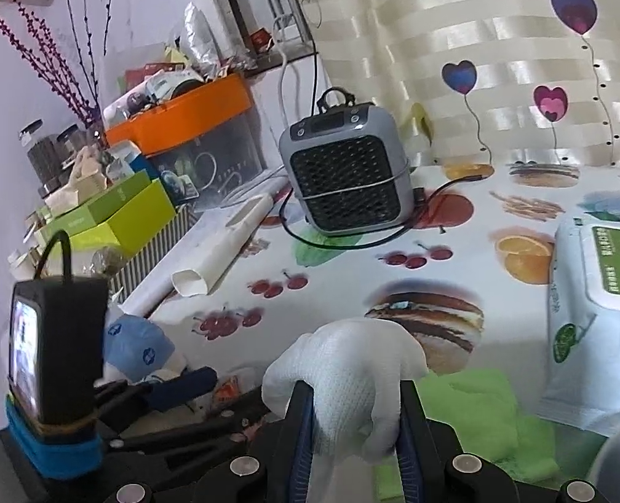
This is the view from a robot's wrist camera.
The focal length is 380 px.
Query: please estimate depth for the spot at (139, 244)
[cm] Tell me briefly.
Result: Approximately 55.6 centimeters.
Query: how far away is the spot at (269, 4) from the camera in this shot
[cm] Tell me briefly.
Result: About 65.9 centimeters from the camera.
Query: What depth does the camera see the spot at (274, 386) at, in cm? Tell me briefly.
Result: Roughly 13.4 centimeters from the viewpoint.
